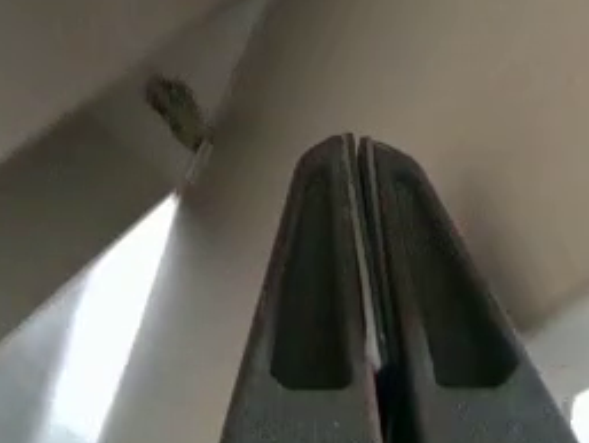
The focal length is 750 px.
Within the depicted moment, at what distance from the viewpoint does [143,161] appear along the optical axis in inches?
26.33

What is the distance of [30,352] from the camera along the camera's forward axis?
70.2 cm

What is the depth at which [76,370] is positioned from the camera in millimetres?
717

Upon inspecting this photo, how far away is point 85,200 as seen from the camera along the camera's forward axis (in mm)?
632

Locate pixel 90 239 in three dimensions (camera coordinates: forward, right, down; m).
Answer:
(0.617, -0.168, 0.015)

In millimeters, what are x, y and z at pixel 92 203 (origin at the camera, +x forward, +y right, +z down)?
(634, -171, -16)

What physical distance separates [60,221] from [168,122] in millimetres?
120

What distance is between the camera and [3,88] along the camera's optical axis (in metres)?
0.356

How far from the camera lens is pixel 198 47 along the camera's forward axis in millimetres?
553

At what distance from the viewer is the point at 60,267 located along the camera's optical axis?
1.950 ft

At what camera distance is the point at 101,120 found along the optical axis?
0.667m

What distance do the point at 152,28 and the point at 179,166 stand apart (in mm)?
242

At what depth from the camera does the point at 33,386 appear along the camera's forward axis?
0.690 meters

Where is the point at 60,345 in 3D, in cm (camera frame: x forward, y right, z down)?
(71.8, -22.3, 11.8)
